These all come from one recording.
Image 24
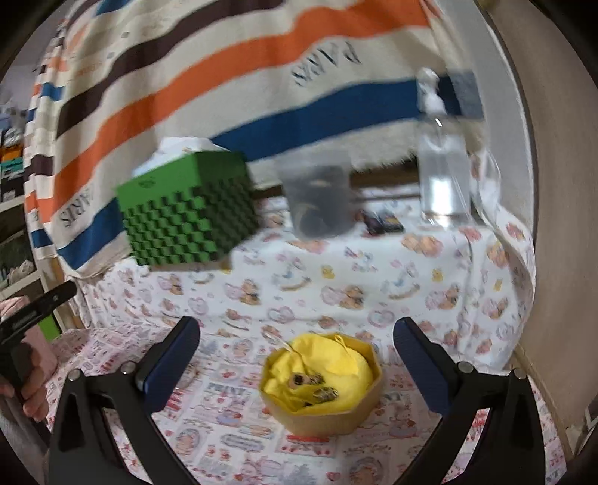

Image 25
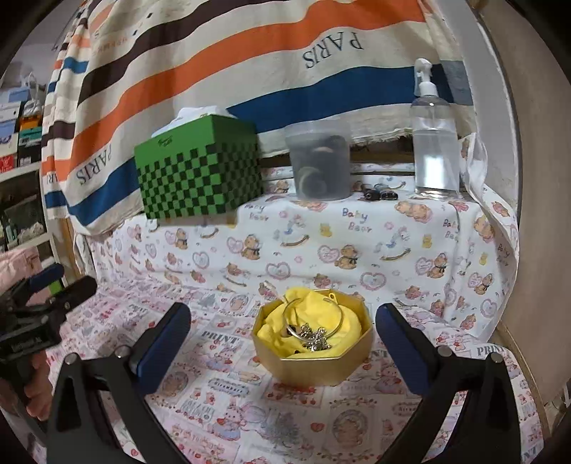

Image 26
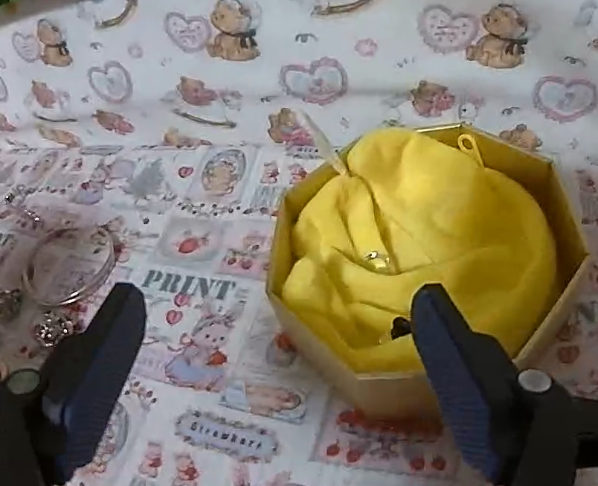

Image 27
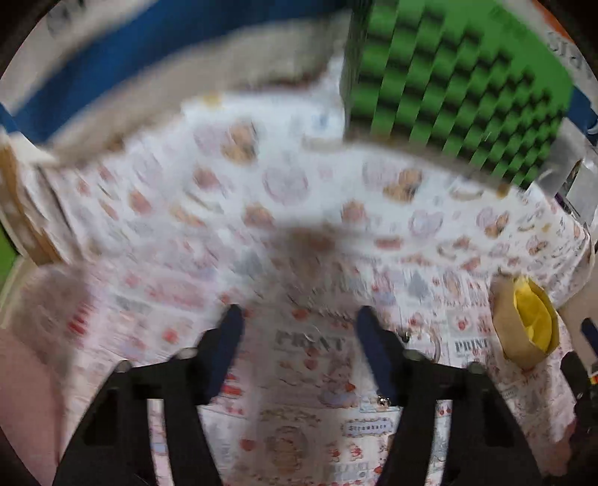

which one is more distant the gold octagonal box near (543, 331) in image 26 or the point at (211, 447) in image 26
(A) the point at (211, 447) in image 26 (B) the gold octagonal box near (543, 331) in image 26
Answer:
A
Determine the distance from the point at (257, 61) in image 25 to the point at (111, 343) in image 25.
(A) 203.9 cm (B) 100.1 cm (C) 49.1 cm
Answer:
C
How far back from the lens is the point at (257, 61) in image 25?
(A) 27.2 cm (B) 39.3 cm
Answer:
A
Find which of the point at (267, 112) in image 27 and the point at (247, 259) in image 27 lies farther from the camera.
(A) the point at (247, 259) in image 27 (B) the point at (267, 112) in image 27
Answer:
A
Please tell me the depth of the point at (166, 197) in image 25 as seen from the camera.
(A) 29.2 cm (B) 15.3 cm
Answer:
A
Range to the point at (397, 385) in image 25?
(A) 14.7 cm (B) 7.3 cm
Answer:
A
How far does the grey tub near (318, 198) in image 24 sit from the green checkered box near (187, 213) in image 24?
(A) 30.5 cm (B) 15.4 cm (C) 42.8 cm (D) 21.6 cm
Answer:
B
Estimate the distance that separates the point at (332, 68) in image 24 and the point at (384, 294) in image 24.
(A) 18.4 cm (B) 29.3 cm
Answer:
B
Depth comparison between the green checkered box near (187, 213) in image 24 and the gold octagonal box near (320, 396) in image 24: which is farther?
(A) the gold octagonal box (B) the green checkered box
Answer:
B
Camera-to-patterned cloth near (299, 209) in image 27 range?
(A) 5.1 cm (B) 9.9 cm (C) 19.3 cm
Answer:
C
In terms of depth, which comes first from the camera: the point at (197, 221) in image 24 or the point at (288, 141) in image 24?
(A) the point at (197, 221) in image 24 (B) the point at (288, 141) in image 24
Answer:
A
